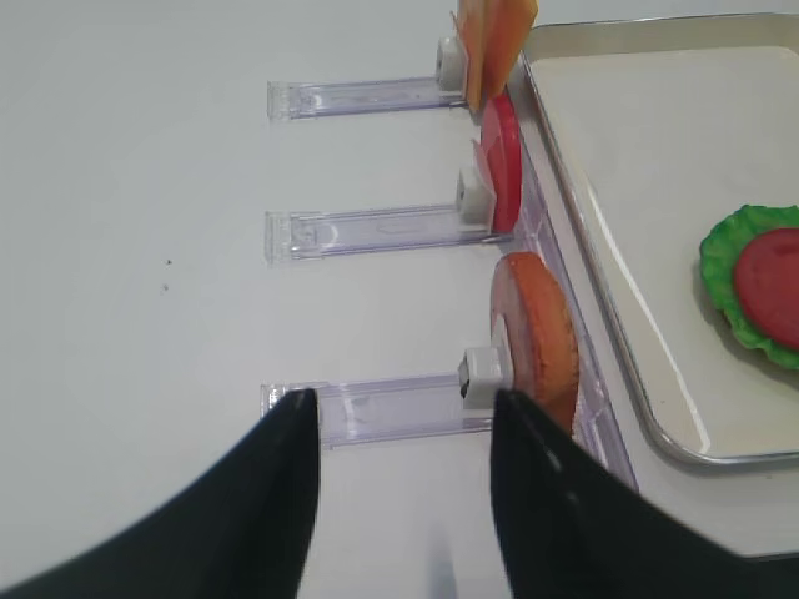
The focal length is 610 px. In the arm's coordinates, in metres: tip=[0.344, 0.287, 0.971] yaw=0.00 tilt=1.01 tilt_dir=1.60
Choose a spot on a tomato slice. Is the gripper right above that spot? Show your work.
Tomato slice: pixel (502, 164)
Where the gripper would land: (419, 589)
Error right in the picture ≈ 0.054 m
Error up in the picture ≈ 0.206 m
Picture right, in the arm's axes = (cos(yaw), sin(yaw)) = (cos(0.00), sin(0.00)) = (1.000, 0.000)
Picture up, in the arm's axes = (-sin(yaw), cos(yaw)) = (0.000, 1.000)
Move = error right × picture right + error up × picture up = 0.054 × (1.000, 0.000) + 0.206 × (0.000, 1.000) = (0.054, 0.206) m
Target = tip + move = (0.344, 0.287) + (0.054, 0.206) = (0.398, 0.493) m
Length of the move = √(0.054² + 0.206²) = 0.213 m
Lined up (within 0.02 m)? 0.213 ≥ 0.02, so no
